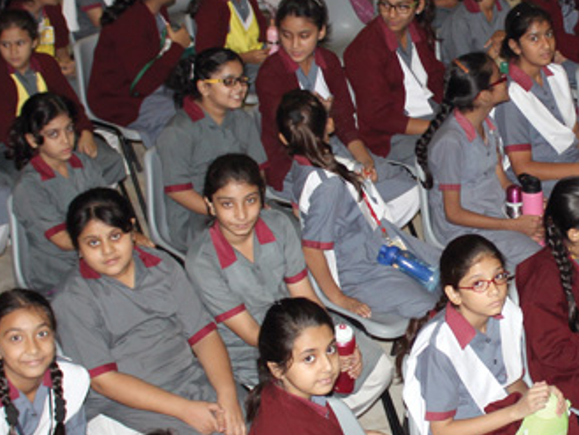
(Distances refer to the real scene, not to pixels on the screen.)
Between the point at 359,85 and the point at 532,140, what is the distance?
78 cm

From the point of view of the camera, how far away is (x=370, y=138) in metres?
4.94

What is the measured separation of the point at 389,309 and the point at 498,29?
208 centimetres

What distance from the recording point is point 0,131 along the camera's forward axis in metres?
4.94

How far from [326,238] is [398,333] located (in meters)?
0.42

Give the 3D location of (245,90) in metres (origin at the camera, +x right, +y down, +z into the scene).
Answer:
(-0.16, -0.49, 4.48)

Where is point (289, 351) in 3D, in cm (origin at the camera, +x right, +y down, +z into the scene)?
(0, 33, 285)

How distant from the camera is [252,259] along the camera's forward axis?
151 inches

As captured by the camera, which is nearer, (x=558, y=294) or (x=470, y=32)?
(x=558, y=294)

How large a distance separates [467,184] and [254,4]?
1822mm

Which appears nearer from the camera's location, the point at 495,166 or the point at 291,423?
the point at 291,423

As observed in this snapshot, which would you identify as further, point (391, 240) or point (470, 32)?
point (470, 32)

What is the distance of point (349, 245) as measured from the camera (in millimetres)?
4077

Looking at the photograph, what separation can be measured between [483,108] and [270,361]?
1.67m

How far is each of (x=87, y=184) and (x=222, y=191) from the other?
0.88 metres

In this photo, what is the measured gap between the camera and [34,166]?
167 inches

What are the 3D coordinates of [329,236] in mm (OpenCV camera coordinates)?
(140, 66, 3945)

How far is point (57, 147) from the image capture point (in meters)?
4.22

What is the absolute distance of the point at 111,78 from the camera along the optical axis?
203 inches

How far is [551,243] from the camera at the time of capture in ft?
10.9

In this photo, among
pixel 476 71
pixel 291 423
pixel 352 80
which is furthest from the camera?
pixel 352 80

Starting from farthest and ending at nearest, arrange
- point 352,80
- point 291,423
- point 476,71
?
point 352,80 → point 476,71 → point 291,423

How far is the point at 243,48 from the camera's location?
5.50 meters
